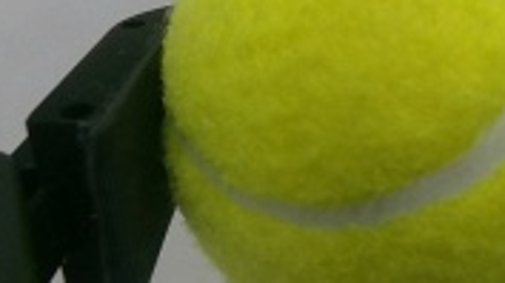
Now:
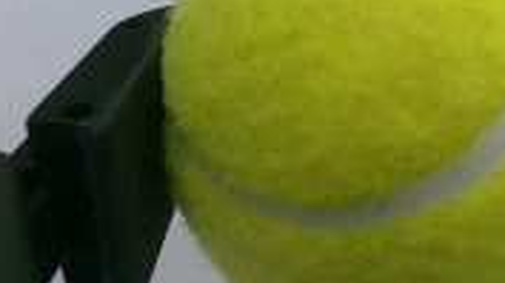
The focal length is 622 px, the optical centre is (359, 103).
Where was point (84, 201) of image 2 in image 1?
on the gripper
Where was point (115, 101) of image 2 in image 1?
on the gripper
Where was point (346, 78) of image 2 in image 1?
moved
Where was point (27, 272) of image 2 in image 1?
on the gripper
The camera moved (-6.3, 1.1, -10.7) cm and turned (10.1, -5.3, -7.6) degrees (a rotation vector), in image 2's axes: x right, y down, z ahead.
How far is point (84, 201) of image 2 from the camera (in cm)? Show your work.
Match in image 1: it moves with the camera, so can't triangulate
Depth ≈ 7.8 cm
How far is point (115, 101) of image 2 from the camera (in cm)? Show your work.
Match in image 1: it moves with the camera, so can't triangulate
Depth ≈ 8.0 cm
